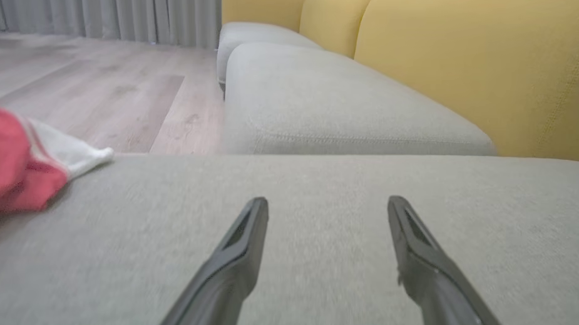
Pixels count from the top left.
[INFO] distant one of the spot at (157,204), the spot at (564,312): the spot at (157,204)
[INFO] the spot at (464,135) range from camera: 623 millimeters
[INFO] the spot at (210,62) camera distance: 2672 millimeters
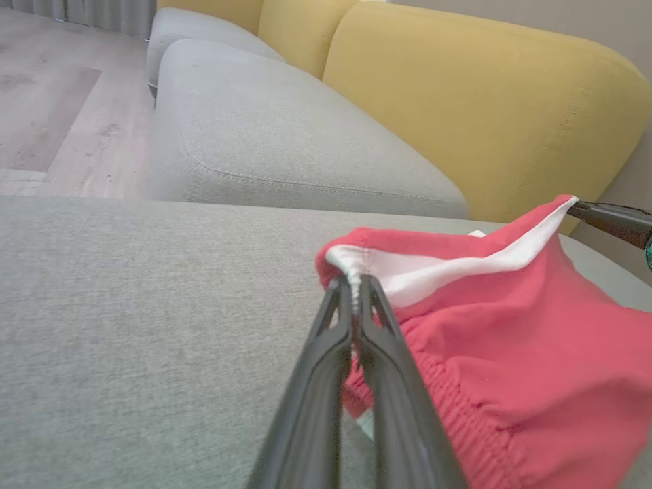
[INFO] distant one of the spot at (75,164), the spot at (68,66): the spot at (68,66)
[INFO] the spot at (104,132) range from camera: 1202 millimeters
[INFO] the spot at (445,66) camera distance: 818 millimeters
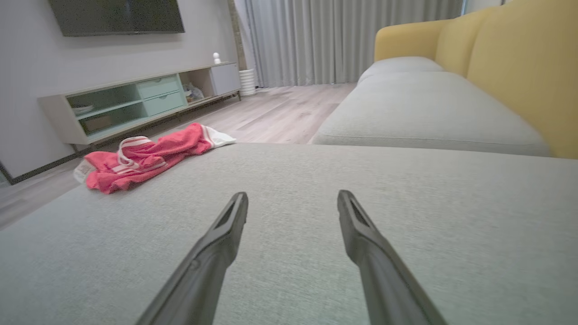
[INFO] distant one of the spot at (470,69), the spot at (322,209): the spot at (470,69)
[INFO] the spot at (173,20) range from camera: 2292 millimeters
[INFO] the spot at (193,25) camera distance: 2610 millimeters
